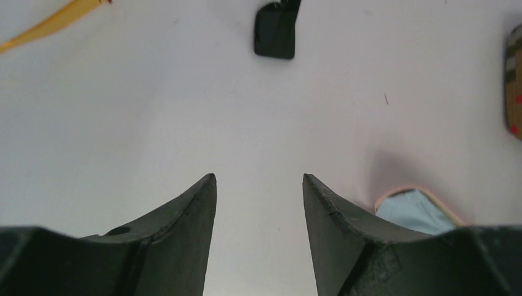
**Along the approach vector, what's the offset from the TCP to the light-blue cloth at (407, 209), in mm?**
about 44 millimetres

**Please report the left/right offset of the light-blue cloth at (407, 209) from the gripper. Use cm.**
15.1 centimetres right

